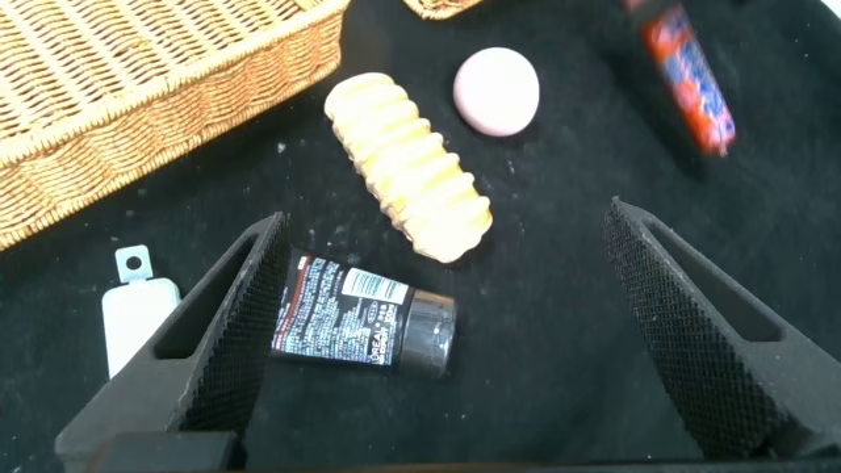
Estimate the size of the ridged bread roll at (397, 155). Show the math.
True span ≈ 14.3 cm
Endpoints: (341, 83), (470, 248)
Span in the image = √((470 - 341)² + (248 - 83)²) = 209 px
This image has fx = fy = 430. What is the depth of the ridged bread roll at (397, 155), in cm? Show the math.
Depth = focal length × true span / span in the image = 430 × 14.3 / 209 = 29.4 cm
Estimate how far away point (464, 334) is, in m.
0.284
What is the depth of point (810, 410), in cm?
6.5
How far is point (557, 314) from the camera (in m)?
0.307
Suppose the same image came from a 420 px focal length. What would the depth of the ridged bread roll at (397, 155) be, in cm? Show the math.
Depth = focal length × true span / span in the image = 420 × 14.3 / 209 = 28.7 cm
